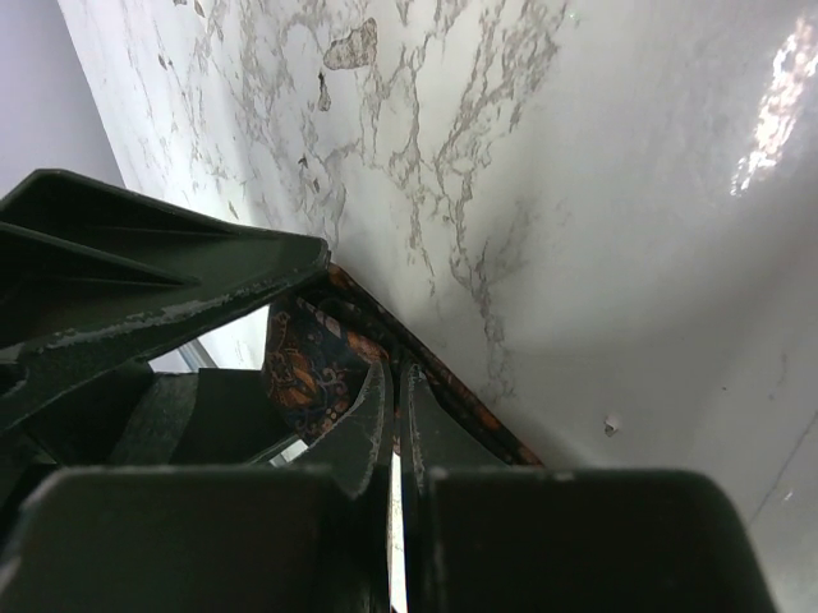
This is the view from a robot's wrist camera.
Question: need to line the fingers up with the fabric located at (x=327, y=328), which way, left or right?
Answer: Left

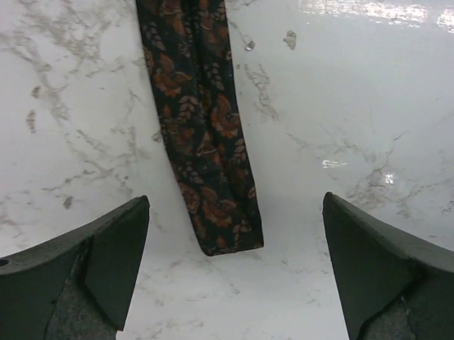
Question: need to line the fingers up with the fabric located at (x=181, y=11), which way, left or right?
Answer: Left

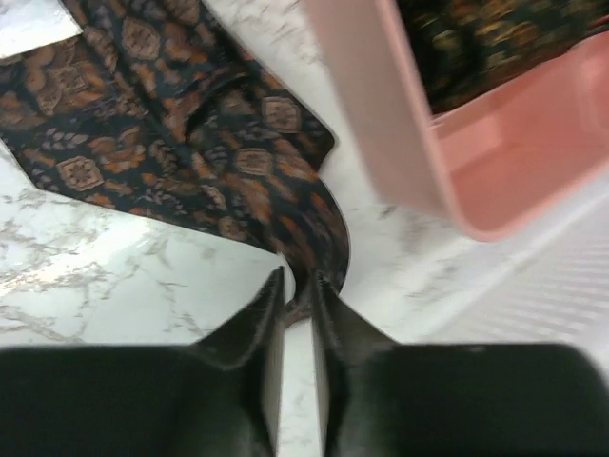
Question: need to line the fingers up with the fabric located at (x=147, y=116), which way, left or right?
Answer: Left

